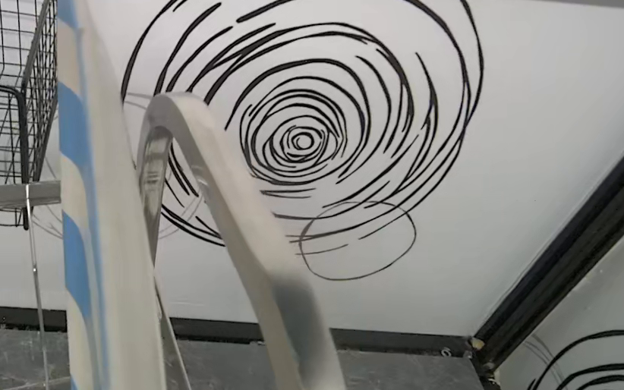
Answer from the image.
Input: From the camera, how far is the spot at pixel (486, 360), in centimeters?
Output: 72.9 centimeters
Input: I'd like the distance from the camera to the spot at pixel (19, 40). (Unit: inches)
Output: 13.4 inches
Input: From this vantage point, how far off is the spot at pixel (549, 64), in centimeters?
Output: 50.1 centimeters
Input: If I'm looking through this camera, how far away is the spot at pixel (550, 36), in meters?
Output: 0.481 meters
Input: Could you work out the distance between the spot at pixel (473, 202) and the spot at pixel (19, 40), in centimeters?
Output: 46.3 centimeters
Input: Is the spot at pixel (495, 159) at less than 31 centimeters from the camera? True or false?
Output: false
